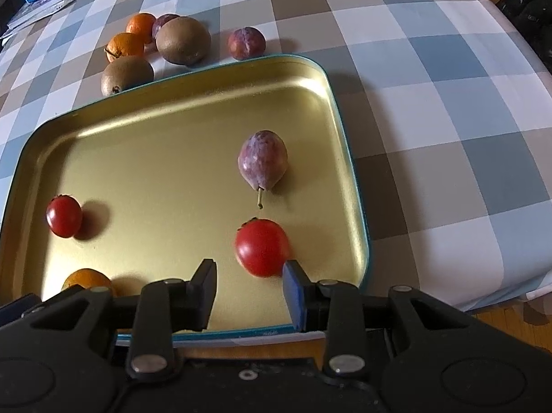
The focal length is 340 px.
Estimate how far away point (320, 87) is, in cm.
26.4
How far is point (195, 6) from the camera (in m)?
0.399
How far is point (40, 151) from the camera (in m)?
0.315
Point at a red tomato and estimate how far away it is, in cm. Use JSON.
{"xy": [64, 213], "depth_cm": 25.2}
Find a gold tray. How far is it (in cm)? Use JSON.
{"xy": [147, 159], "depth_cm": 28.6}
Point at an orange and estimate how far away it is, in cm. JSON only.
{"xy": [124, 44], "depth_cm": 33.6}
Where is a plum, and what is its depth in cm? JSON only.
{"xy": [262, 163], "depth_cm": 22.3}
